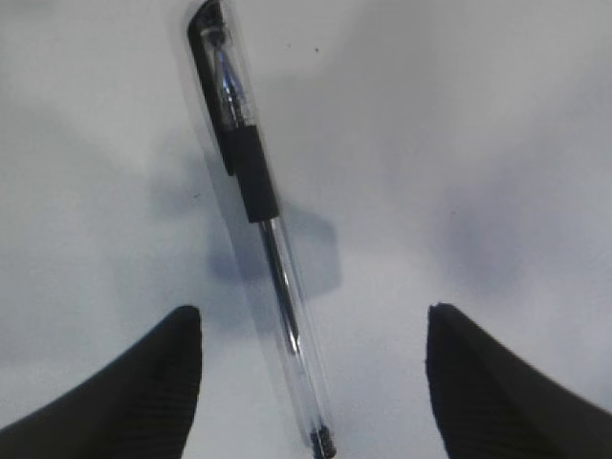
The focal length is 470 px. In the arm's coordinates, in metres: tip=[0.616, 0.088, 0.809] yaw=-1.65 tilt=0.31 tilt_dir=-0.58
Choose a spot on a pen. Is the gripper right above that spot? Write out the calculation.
Pen: pixel (258, 220)
Going straight down, the gripper lands at: (297, 297)
Offset right in the picture ≈ -0.013 m
Offset up in the picture ≈ 0.026 m
Picture right, in the arm's axes = (cos(yaw), sin(yaw)) = (cos(-1.65), sin(-1.65)) = (-0.079, -0.997)
Picture up, in the arm's axes = (-sin(yaw), cos(yaw)) = (0.997, -0.079)
Move = offset right · picture right + offset up · picture up = -0.013 · (-0.079, -0.997) + 0.026 · (0.997, -0.079) = (0.027, 0.011) m
Goal = tip + move = (0.616, 0.088) + (0.027, 0.011) = (0.643, 0.099) m
Length of the move = √(0.027² + 0.011²) = 0.029 m
Lined up (within 0.02 m)? 0.029 ≥ 0.02, so no
